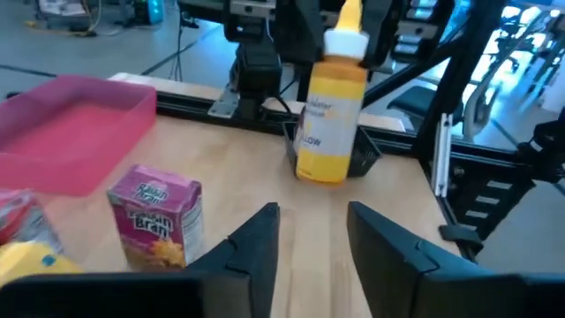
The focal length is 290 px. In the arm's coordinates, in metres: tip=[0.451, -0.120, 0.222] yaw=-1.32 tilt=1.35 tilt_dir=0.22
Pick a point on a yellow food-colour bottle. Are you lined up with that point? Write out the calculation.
Yellow food-colour bottle: at (338, 79)
Spot straight below the gripper: below the image
Gap right in the image ≈ 0.018 m
Gap up in the image ≈ 0.089 m
Image right, in the arm's axes = (cos(yaw), sin(yaw)) = (cos(-1.32), sin(-1.32)) = (0.248, -0.969)
Image up, in the arm's axes = (-sin(yaw), cos(yaw)) = (0.969, 0.248)
Move = gap right × image right + gap up × image up = 0.018 × (0.248, -0.969) + 0.089 × (0.969, 0.248) = (0.091, 0.005) m
Target = tip + move = (0.451, -0.120) + (0.091, 0.005) = (0.542, -0.115) m
Distance to move = √(0.091² + 0.005²) = 0.091 m
Lined up (within 0.02 m)? 0.091 ≥ 0.02, so no
